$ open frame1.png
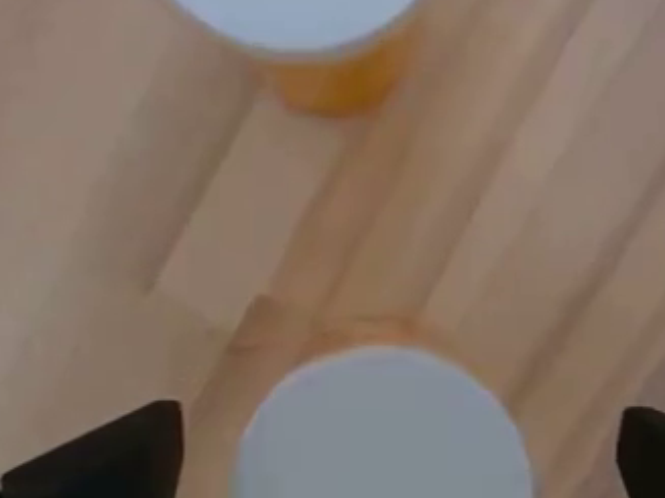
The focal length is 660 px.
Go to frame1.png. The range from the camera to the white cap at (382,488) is 9.2 centimeters.
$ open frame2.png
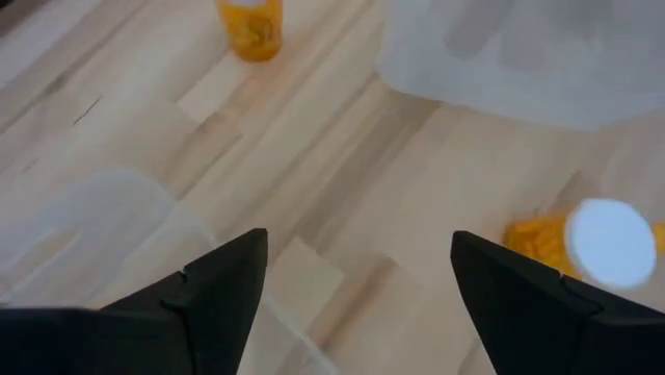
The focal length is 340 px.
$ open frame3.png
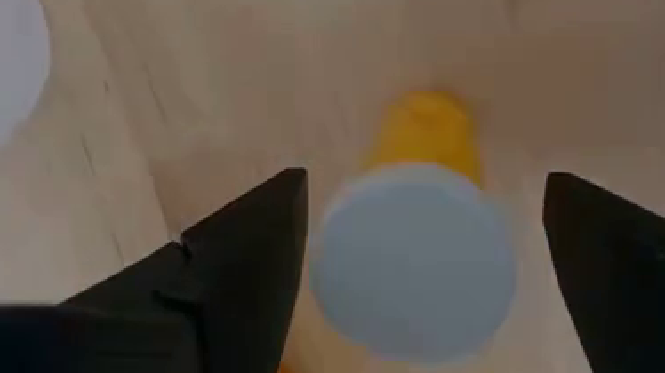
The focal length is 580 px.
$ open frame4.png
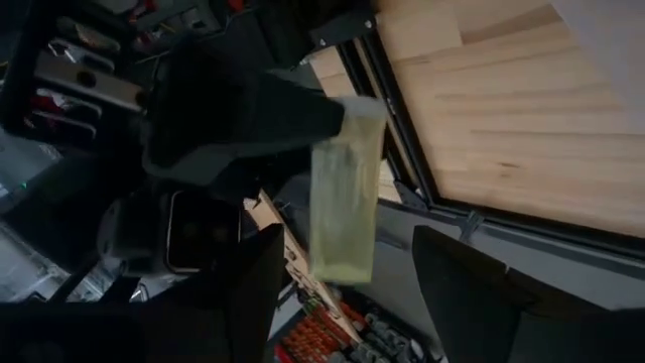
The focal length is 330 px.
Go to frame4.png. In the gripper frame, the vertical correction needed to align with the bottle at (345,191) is 1.0 centimeters up.
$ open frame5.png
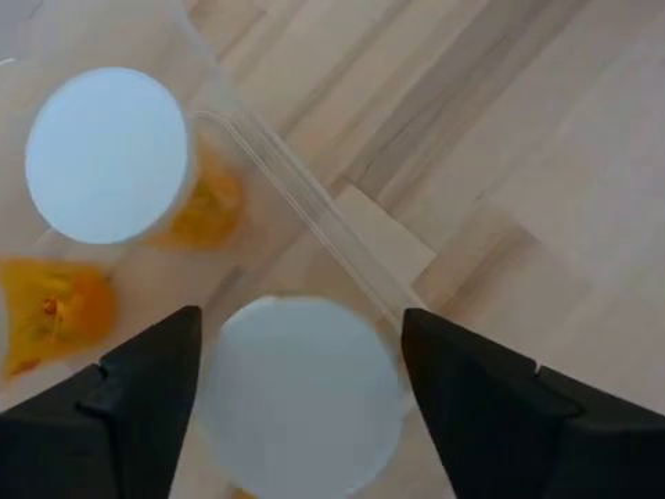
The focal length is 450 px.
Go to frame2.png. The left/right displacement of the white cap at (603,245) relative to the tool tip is 12.3 centimeters right.
